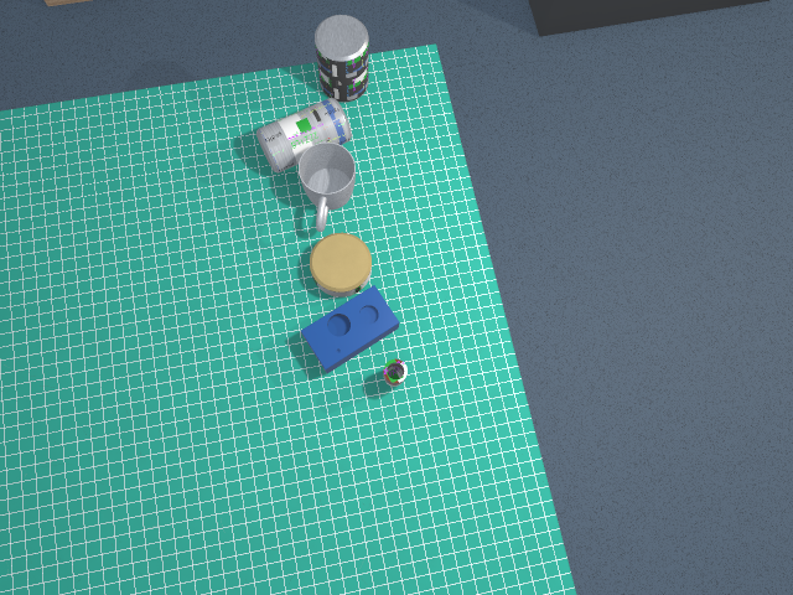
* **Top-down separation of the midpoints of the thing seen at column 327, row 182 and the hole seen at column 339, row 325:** 0.212 m
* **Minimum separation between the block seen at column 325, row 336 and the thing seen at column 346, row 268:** 0.011 m
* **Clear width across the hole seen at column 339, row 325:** 0.031 m
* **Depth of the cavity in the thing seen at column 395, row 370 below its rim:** 0.052 m
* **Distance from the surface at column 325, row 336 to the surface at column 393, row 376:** 0.108 m
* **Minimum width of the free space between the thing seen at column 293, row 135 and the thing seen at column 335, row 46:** 0.020 m
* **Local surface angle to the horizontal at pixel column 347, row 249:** 0 degrees
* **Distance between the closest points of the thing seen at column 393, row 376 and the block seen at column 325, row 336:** 0.037 m
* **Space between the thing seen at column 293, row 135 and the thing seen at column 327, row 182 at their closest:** 0.007 m
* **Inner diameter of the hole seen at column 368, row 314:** 0.026 m
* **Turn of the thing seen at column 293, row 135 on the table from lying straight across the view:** 28 degrees
